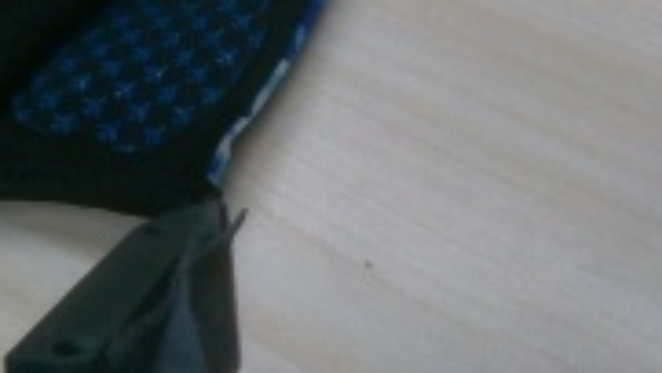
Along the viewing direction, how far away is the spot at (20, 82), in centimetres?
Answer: Roughly 16.9 centimetres
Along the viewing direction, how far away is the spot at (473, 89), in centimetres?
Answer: Roughly 15.8 centimetres
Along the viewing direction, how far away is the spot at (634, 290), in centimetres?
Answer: Roughly 13.1 centimetres
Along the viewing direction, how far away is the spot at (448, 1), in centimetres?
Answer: Roughly 17.0 centimetres
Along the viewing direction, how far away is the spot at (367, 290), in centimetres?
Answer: Roughly 14.1 centimetres
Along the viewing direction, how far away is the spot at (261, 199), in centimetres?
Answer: Roughly 15.5 centimetres
